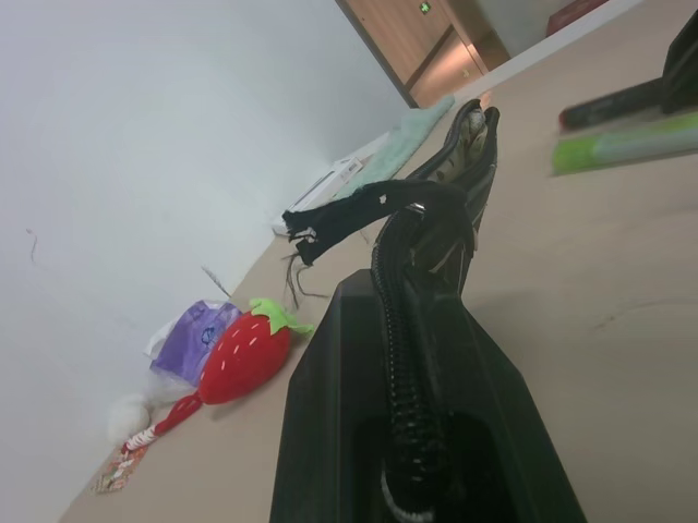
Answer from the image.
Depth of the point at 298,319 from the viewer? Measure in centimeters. 47.4 centimeters.
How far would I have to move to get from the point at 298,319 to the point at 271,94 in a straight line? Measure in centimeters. 60.4 centimeters.
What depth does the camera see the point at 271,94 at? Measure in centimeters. 89.5 centimeters.
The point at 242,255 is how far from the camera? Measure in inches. 30.4 inches.
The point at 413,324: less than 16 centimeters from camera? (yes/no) Yes.
